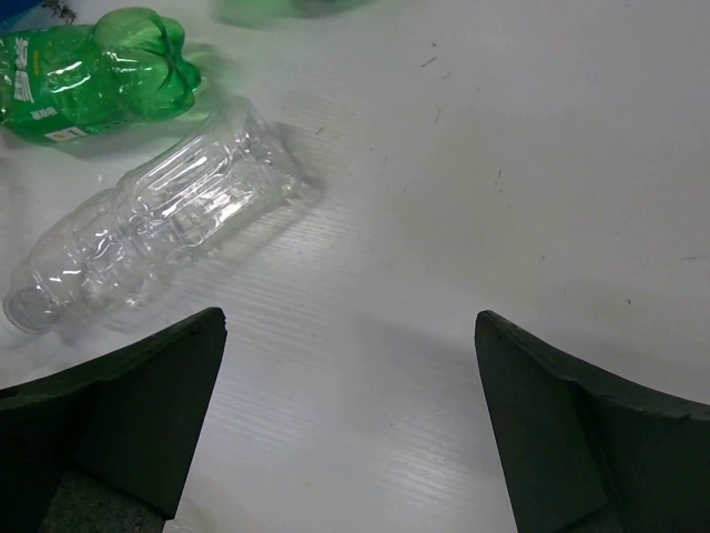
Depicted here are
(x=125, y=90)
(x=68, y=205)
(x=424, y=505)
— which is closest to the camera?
(x=125, y=90)

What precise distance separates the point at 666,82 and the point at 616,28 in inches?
1.75

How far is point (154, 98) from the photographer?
0.255m

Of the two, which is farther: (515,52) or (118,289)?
(118,289)

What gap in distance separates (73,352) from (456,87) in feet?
1.017

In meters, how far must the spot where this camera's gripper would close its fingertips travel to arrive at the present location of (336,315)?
0.129

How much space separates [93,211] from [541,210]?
26.7cm

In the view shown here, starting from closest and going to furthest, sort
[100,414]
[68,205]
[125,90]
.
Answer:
[100,414]
[125,90]
[68,205]

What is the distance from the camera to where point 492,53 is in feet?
0.880

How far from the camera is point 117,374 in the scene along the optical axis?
0.287 feet

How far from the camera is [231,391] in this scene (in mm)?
284

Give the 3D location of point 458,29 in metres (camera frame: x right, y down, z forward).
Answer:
(0.059, -0.147, 0.271)

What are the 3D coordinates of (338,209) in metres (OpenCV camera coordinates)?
(-0.017, -0.034, 0.278)

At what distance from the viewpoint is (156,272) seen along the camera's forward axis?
0.289 m

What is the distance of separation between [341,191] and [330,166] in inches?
0.71

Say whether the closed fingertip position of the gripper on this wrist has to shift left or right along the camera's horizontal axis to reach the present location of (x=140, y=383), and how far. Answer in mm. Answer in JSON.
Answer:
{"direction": "left", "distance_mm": 44}

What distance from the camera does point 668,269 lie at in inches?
10.07

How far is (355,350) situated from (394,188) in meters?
0.105

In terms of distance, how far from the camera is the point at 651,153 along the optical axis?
0.257 m

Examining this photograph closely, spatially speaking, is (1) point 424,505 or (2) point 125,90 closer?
(2) point 125,90

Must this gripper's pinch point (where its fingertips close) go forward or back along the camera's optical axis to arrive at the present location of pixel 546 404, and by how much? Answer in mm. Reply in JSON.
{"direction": "back", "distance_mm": 59}

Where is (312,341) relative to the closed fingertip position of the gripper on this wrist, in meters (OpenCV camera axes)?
(-0.028, 0.031, 0.129)

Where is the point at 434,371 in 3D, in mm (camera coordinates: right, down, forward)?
(43, 67, 270)

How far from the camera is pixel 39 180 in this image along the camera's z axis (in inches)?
11.82

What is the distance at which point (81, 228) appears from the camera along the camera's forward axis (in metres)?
0.255

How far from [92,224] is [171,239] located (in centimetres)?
4.6

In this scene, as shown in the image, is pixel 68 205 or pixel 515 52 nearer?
pixel 515 52
